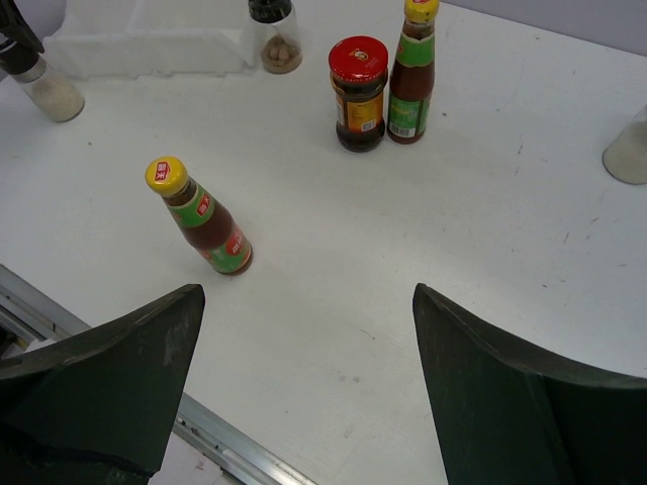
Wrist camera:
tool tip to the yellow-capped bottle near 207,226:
258 millimeters.
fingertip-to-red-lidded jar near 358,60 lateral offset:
41 millimeters to the right.
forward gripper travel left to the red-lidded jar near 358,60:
348 millimeters.
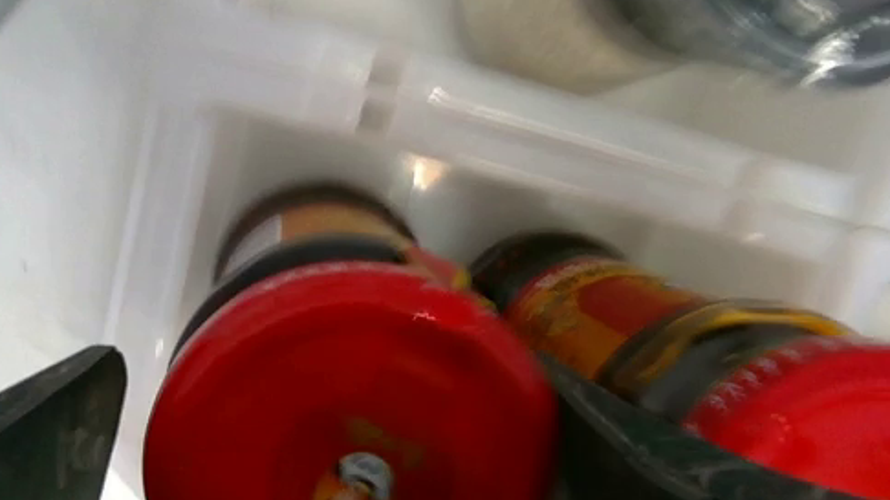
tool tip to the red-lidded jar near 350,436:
40 millimeters.
